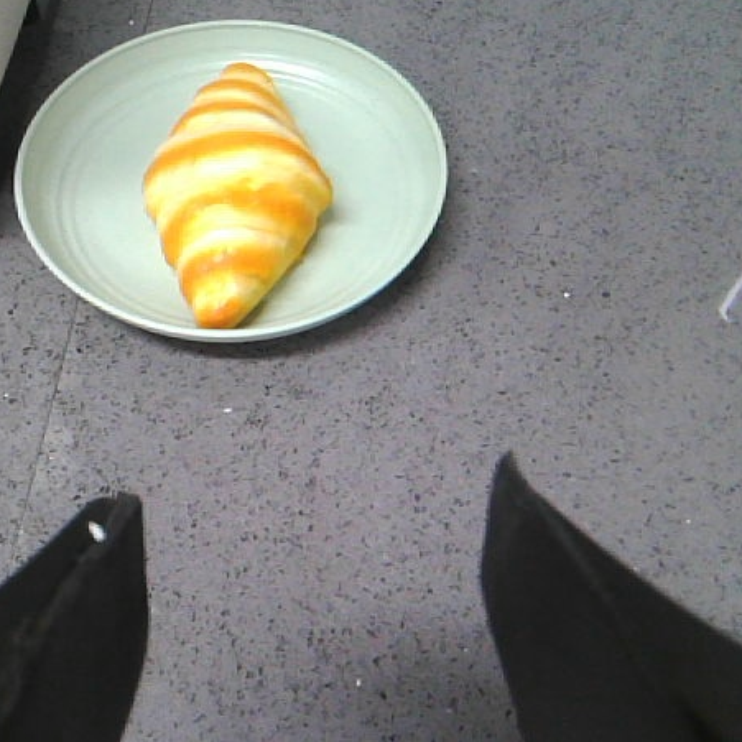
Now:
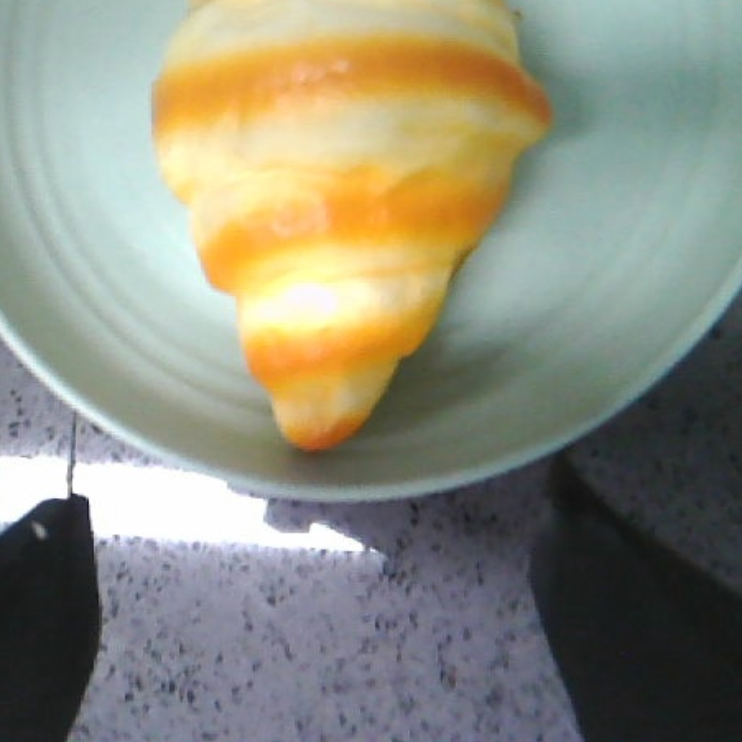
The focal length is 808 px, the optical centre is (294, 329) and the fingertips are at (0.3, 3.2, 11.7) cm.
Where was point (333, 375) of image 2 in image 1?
[227, 273]
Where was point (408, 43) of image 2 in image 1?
[268, 135]
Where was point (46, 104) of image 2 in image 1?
[80, 196]
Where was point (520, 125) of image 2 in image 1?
[317, 180]
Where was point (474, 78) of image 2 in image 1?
[296, 152]
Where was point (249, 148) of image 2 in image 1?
[195, 172]
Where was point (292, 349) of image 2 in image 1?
[207, 260]
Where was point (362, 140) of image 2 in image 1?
[247, 165]
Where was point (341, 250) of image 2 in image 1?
[235, 213]
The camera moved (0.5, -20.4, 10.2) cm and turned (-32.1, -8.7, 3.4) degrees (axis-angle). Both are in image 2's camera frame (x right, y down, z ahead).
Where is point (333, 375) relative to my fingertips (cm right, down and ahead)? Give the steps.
Same point in image 1: (227, 273)
Lens distortion: small
Corrected for the turn = (227, 273) rotated by (32.1, 8.7, -3.4) degrees = (332, -258)
Parallax in y = -258 - 375 = -633 px
Pixels from centre = -258 - 329 = -587 px
Depth = (focal length × move down - pixels from centre × move ahead) / parallax = (808 × (-20.4) - (-587) × 10.2) / (-633) = (-16483.2 - (-5987.4)) / (-633) = -10495.8 / (-633) = 16.6 cm
Right of the camera = (x - centre x) × depth / focal length = (333 - 294) × 16.6 / 808 = 0.8 cm
Down from the camera = (y - centre y) × depth / focal length = (375 - 329) × 16.6 / 808 = 0.9 cm
Offset = (right, down, depth) - fingertips = (0.8, 0.9, 16.6) - (0.3, 3.2, 11.7) = (0.5, -2.3, 4.9) cm
Would the fingertips close on that exact spot? no
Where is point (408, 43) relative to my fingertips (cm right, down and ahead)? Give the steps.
Same point in image 1: (268, 135)
Lens distortion: small
Corrected for the turn = (268, 135) rotated by (32.1, 8.7, -3.4) degrees = (375, -502)
Parallax in y = -502 - 43 = -545 px
Pixels from centre = -502 - 329 = -831 px
Depth = (focal length × move down - pixels from centre × move ahead) / parallax = (808 × (-20.4) - (-831) × 10.2) / (-545) = (-16483.2 - (-8476.2)) / (-545) = -8007 / (-545) = 14.7 cm
Right of the camera = (x - centre x) × depth / focal length = (408 - 294) × 14.7 / 808 = 2.1 cm
Down from the camera = (y - centre y) × depth / focal length = (43 - 329) × 14.7 / 808 = -5.2 cm
Offset = (right, down, depth) - fingertips = (2.1, -5.2, 14.7) - (0.3, 3.2, 11.7) = (1.8, -8.4, 3.0) cm
Would the fingertips close on that exact spot? no
